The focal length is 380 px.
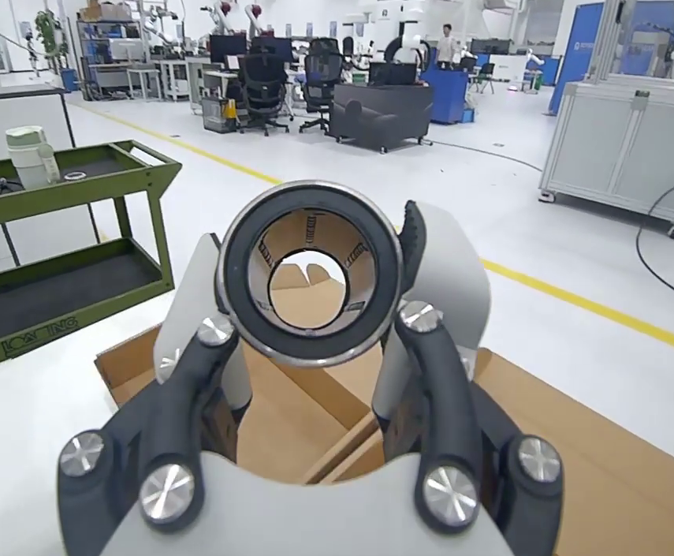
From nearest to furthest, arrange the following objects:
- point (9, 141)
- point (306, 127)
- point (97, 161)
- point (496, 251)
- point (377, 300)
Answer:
point (377, 300) < point (9, 141) < point (97, 161) < point (496, 251) < point (306, 127)

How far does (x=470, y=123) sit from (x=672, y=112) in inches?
141.23

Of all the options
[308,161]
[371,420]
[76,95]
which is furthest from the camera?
[76,95]

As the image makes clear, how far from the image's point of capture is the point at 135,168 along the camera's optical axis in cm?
91.1

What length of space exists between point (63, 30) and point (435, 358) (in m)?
7.461

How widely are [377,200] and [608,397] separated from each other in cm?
182.7

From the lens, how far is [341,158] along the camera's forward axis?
363.7 cm

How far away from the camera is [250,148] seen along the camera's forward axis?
3.829m

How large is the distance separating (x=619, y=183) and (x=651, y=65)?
2.618 ft

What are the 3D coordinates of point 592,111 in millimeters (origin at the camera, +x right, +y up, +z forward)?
(1626, 1050, 2290)

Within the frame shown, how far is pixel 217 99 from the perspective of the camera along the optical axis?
425.4cm

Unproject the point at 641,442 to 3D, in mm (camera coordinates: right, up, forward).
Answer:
(382, -209, 484)

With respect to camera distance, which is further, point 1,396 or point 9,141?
point 9,141

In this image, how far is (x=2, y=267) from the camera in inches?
65.69

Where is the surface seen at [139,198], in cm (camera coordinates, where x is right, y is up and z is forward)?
(-145.6, 57.2, 265.5)

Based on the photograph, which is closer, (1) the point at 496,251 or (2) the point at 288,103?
(1) the point at 496,251

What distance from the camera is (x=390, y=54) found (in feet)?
11.418

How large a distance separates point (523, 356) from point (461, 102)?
4570mm

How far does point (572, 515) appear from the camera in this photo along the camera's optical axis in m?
0.388

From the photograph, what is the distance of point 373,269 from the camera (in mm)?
108

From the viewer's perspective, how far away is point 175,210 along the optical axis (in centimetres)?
246.4

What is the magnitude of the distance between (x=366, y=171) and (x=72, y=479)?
133.41 inches

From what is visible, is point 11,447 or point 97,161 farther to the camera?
point 97,161
